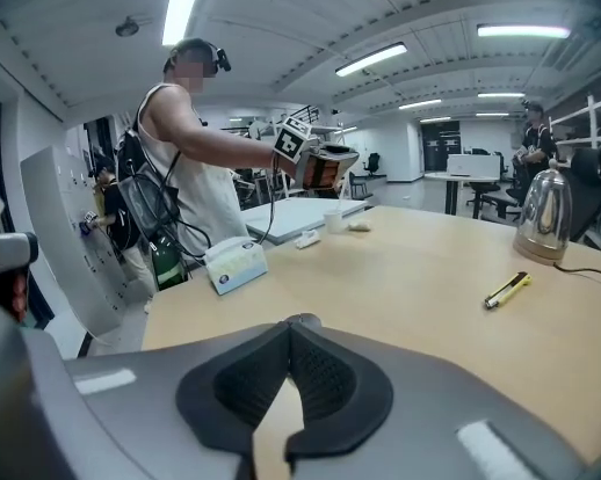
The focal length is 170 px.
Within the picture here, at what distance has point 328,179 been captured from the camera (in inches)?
15.83

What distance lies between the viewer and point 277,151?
0.366 metres

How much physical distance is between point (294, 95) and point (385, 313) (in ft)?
14.419

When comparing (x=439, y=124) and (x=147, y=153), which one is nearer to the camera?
(x=147, y=153)

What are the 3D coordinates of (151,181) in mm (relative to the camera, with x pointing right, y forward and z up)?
(-477, 436, 186)

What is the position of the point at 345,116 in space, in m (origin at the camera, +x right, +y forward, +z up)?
(1.407, 4.607, 3.767)

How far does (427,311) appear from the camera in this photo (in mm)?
239

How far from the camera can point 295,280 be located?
1.283ft

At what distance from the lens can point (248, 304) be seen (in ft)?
1.089

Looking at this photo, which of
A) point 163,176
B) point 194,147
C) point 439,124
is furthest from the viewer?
point 439,124

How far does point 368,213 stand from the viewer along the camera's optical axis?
761mm

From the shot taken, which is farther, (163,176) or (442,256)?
(163,176)

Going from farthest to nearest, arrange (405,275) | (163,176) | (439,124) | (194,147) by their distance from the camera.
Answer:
(439,124) → (163,176) → (194,147) → (405,275)

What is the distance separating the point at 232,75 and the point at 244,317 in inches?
140.77

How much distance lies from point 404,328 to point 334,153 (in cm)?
37.0

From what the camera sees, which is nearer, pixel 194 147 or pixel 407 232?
pixel 194 147

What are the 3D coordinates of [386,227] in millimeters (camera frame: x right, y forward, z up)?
(304, 582, 41)

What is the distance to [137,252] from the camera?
1.288 metres

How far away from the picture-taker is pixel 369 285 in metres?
0.330

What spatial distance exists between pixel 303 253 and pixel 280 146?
0.967 feet

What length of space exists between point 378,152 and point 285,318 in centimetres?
620.3

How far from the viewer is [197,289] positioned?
39.9 cm

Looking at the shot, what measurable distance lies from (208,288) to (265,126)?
10.803ft
